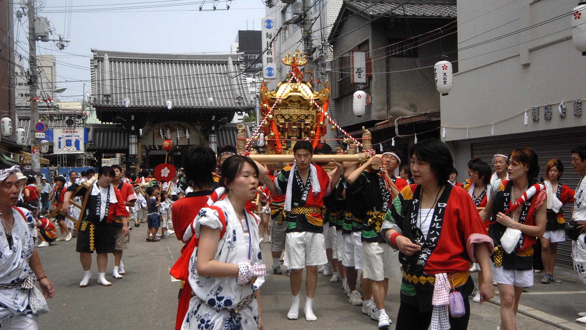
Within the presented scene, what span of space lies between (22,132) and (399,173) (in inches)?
797

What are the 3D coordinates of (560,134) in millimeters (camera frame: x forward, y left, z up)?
(9906, -5411, 607)

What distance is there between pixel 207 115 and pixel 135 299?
18.4 metres

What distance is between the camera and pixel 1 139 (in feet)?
76.6

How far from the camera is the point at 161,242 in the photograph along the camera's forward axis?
47.2 feet

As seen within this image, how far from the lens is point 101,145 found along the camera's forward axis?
2395 cm

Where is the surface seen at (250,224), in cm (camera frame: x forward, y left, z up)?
(329, 29, -40)

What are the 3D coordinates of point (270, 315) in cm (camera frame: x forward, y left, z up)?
(636, 29, -195)

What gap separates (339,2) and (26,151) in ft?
67.7

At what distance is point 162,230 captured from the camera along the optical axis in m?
15.4

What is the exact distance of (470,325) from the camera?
19.1 feet

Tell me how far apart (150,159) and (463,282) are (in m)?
22.8

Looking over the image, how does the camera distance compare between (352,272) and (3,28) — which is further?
(3,28)

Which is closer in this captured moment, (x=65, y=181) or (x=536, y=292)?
(x=536, y=292)

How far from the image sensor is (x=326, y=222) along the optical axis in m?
8.02

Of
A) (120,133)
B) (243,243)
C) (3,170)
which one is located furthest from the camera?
(120,133)

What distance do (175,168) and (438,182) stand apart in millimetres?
9049

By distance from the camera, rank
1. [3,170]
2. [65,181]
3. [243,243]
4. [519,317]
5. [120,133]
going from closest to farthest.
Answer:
[243,243], [3,170], [519,317], [65,181], [120,133]

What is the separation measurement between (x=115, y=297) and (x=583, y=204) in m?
6.73

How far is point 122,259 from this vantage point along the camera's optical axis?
1108cm

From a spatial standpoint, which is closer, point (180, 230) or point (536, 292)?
point (180, 230)

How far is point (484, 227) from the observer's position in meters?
3.47

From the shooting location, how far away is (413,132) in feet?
55.0
